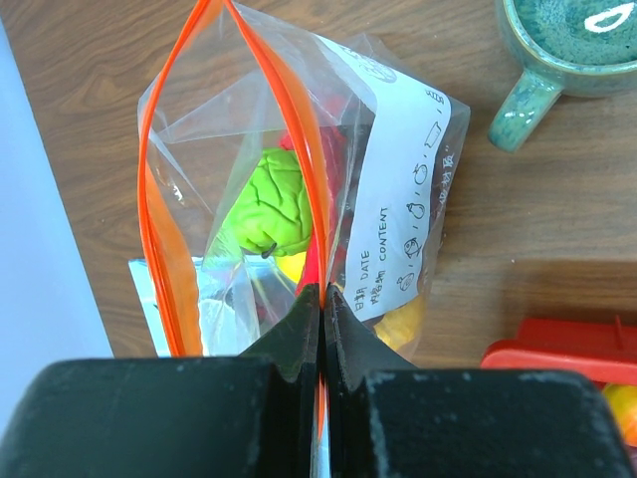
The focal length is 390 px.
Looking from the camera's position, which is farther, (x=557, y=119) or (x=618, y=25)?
(x=557, y=119)

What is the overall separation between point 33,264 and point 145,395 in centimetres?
72.5

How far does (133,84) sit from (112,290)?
0.32 meters

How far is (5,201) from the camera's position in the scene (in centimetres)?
57.6

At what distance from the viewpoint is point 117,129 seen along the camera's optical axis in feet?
1.57

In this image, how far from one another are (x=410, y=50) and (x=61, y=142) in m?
0.52

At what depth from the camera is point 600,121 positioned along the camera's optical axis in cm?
23.6

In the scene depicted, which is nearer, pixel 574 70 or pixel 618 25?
pixel 574 70

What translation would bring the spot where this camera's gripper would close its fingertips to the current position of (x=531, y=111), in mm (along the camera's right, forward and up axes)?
(104, 44, 85)

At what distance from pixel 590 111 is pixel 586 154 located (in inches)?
1.04

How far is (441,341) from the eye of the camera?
338 mm

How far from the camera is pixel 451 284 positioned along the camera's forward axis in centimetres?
31.8

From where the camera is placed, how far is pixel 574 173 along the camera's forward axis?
0.25 m

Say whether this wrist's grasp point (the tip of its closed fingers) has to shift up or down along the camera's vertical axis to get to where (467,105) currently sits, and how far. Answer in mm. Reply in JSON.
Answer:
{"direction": "up", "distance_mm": 115}

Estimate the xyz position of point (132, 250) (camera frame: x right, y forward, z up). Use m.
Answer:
(-0.269, 0.542, -0.007)

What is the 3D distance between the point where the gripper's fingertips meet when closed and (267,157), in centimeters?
12.0

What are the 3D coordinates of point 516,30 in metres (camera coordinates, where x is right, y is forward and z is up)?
(0.085, 0.173, 0.096)

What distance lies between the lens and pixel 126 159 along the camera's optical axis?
486 millimetres

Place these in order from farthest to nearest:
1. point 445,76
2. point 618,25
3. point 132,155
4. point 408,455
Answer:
point 132,155 → point 445,76 → point 618,25 → point 408,455

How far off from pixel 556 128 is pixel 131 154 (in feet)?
1.48

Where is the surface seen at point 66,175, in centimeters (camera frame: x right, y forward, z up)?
(-38.5, 57.3, 10.3)

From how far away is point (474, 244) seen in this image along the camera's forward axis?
0.979 feet

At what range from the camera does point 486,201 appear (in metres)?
0.28

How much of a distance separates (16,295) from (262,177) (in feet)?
1.87

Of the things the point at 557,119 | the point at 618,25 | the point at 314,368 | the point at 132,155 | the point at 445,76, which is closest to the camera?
the point at 314,368

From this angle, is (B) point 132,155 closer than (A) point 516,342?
No

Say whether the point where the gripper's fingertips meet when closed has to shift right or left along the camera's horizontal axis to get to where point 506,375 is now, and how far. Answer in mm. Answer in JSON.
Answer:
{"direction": "right", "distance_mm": 17}
